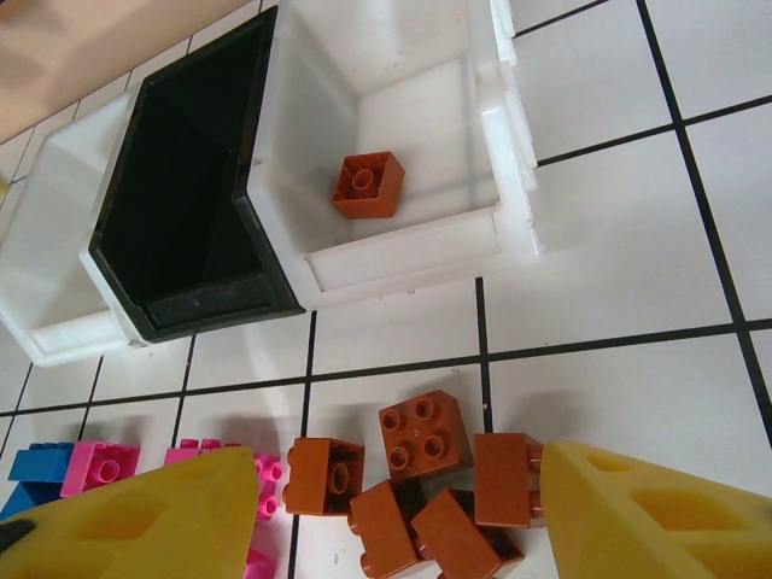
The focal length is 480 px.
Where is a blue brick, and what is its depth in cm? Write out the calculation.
Position in the image: (44, 463)
Edges: (41, 444), (41, 481)
Size in the image = 481 - 444 = 37 px
Physical size: about 2.4 cm
Distance from the camera = focal length * physical size / size in the image = 480 * 2.4 / 37 = 31.1 cm
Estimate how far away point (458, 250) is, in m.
0.204
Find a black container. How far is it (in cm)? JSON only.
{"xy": [181, 246], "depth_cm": 31.8}
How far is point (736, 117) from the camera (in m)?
0.207
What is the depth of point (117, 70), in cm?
56.6
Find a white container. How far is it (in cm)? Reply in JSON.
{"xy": [405, 77], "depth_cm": 31.5}
